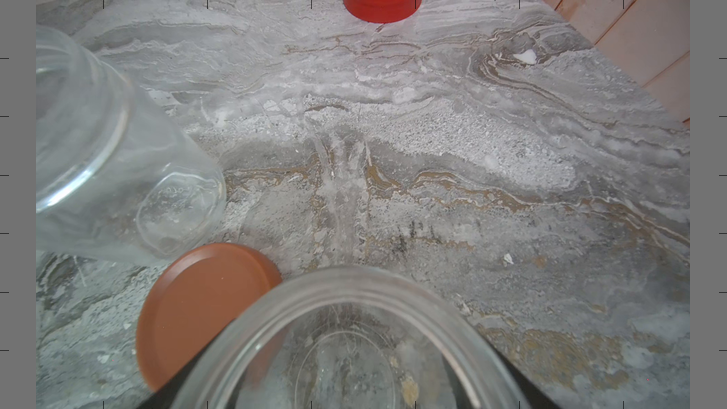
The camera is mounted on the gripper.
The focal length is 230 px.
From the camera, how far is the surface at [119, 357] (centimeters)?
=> 15 centimetres.
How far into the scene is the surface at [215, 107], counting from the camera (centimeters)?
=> 22 centimetres.
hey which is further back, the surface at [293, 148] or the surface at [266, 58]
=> The surface at [266, 58].
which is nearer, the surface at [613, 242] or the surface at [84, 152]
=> The surface at [84, 152].
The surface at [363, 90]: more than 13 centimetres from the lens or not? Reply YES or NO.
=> YES.
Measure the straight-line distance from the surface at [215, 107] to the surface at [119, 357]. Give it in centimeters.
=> 19 centimetres.
